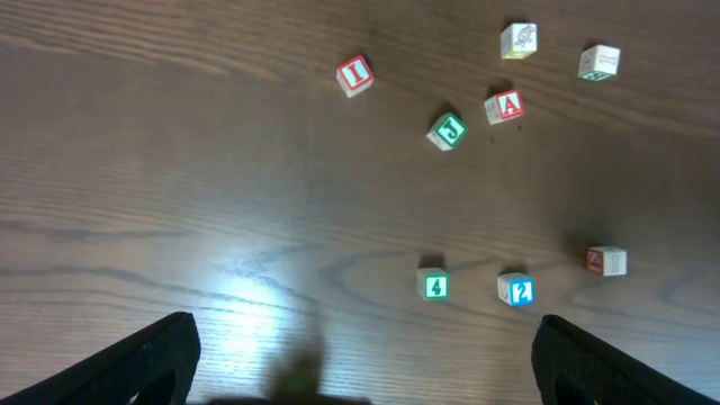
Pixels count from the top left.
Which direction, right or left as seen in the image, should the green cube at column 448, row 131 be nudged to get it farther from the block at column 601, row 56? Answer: left
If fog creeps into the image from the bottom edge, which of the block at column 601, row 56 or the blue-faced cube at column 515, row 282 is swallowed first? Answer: the blue-faced cube
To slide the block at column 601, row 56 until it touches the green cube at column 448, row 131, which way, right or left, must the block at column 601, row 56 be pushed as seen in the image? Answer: left
